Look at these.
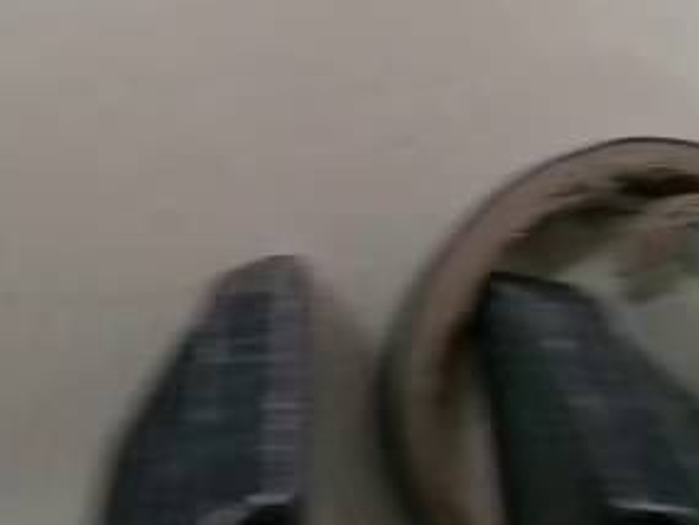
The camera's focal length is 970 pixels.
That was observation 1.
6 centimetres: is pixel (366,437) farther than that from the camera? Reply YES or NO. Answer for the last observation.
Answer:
YES.
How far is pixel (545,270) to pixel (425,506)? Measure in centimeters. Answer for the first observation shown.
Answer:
3.2 centimetres.
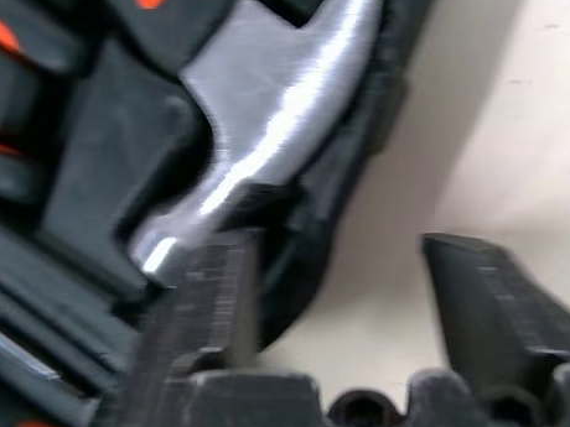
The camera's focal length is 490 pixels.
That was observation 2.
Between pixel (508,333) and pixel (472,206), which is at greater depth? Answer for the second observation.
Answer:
Pixel (472,206).
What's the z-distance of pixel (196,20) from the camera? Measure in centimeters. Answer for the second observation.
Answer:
10.4 centimetres.
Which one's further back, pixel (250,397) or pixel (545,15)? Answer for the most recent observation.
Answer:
Pixel (545,15).
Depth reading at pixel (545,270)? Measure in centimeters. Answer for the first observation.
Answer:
11.6 centimetres.
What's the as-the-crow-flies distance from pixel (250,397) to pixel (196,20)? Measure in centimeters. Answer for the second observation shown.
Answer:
7.8 centimetres.
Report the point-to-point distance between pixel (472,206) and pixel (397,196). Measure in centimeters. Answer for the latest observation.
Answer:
1.8 centimetres.
